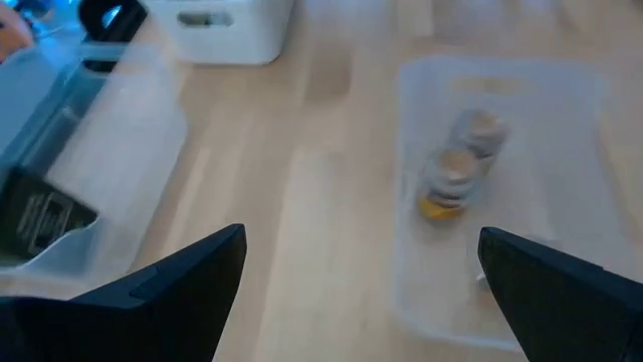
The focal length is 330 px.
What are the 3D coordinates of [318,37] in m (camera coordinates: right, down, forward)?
(-0.007, -0.178, 0.393)

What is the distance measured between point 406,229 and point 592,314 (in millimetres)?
198

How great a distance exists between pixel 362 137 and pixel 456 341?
7.32 inches

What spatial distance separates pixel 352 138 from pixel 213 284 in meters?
0.246

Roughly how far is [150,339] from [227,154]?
0.266 metres

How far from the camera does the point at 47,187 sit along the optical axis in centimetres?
23.5

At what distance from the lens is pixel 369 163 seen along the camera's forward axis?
0.975 ft

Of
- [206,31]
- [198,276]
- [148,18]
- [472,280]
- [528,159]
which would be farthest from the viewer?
[148,18]

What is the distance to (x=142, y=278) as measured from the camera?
0.068m

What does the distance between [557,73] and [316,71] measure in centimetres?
22.3

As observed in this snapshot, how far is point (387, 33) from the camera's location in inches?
15.25

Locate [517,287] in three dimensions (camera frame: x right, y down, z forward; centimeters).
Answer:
(5.1, 2.7, 8.6)

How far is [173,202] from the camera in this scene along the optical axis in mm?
290

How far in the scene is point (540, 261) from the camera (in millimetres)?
78

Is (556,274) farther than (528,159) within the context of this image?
No

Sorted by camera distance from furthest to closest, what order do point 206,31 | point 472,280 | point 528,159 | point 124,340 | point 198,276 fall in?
1. point 206,31
2. point 528,159
3. point 472,280
4. point 198,276
5. point 124,340

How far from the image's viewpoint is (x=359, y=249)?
0.257 metres

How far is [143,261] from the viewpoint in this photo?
10.39 inches

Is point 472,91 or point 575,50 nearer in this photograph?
point 472,91

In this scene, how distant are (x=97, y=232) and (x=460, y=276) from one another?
0.300m

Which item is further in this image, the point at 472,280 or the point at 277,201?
the point at 277,201

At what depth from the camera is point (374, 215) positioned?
10.66 inches

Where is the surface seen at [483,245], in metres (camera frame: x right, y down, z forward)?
(0.051, 0.019, 0.103)
